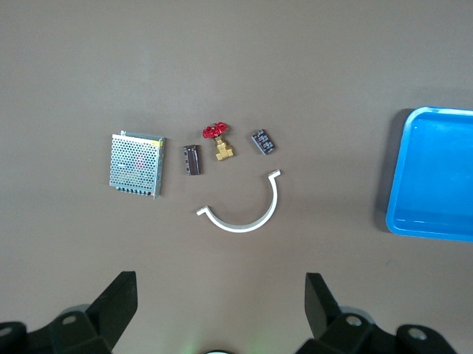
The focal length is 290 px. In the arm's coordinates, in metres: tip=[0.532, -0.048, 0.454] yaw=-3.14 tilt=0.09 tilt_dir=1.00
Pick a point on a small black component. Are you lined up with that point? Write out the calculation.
Small black component: pixel (264, 142)
Going straight down, the gripper lands at: (244, 174)
Error right in the picture: about 0.043 m
Error up in the picture: about 0.069 m
Picture right, in the arm's axes = (cos(yaw), sin(yaw)) = (cos(-3.14), sin(-3.14)) = (-1.000, -0.002)
Picture up, in the arm's axes = (-sin(yaw), cos(yaw)) = (0.002, -1.000)
Move = error right * picture right + error up * picture up = 0.043 * (-1.000, -0.002) + 0.069 * (0.002, -1.000) = (-0.043, -0.069) m
Goal = tip + move = (0.532, -0.048) + (-0.043, -0.069) = (0.489, -0.117) m
Distance to move = sqrt((-0.043)^2 + (-0.069)^2) = 0.081 m
Lined up (within 0.02 m)? 0.081 >= 0.02, so no
